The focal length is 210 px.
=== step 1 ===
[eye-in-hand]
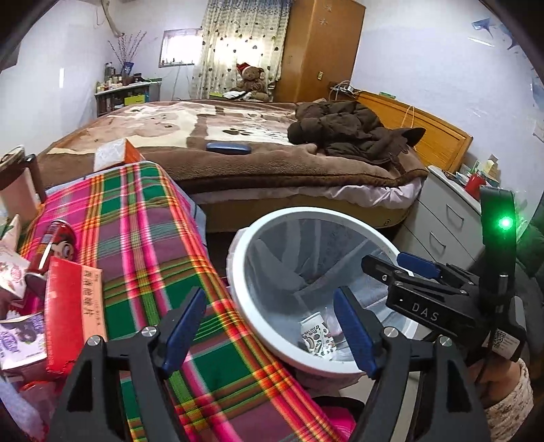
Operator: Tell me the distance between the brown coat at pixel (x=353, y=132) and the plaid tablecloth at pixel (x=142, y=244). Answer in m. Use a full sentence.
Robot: In the real scene, the brown coat at pixel (x=353, y=132) and the plaid tablecloth at pixel (x=142, y=244) are separated by 0.830 m, point to point.
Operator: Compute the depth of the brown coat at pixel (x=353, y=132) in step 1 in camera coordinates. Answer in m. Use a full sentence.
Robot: The brown coat at pixel (x=353, y=132) in step 1 has a depth from the camera of 0.726 m.
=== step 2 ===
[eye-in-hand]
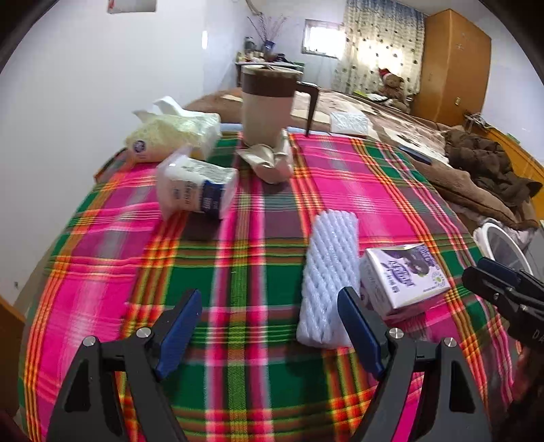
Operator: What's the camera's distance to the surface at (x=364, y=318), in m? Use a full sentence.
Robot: The camera sees the surface at (x=364, y=318) at a depth of 0.081 m.
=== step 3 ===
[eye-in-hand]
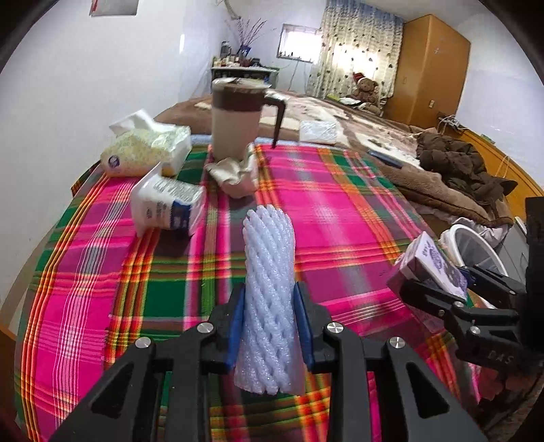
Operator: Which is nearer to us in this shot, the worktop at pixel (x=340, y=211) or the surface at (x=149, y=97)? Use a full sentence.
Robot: Of the worktop at pixel (x=340, y=211) and the surface at (x=149, y=97), the lower depth value goes to the worktop at pixel (x=340, y=211).
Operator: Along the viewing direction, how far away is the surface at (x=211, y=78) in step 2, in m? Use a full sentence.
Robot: The camera sees the surface at (x=211, y=78) in step 2 at a depth of 1.474 m.
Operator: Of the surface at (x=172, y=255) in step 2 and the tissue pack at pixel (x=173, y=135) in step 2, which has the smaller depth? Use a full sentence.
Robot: Measured from the camera, the closer of the surface at (x=172, y=255) in step 2 and the tissue pack at pixel (x=173, y=135) in step 2 is the surface at (x=172, y=255) in step 2.
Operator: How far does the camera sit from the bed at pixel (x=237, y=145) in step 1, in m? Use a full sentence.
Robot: The bed at pixel (x=237, y=145) in step 1 lies at roughly 0.640 m from the camera.
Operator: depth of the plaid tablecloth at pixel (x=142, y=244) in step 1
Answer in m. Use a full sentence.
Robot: The distance between the lens and the plaid tablecloth at pixel (x=142, y=244) in step 1 is 0.208 m.
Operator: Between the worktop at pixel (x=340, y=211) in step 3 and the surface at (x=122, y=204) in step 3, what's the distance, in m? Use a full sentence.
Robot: The worktop at pixel (x=340, y=211) in step 3 and the surface at (x=122, y=204) in step 3 are 0.289 m apart.
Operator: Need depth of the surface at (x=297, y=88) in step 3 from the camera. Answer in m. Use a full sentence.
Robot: Measured from the camera, the surface at (x=297, y=88) in step 3 is 2.080 m away.
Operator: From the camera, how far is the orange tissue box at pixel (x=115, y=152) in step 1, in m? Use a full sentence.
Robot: Along the camera's viewing axis, the orange tissue box at pixel (x=115, y=152) in step 1 is 0.333 m out.
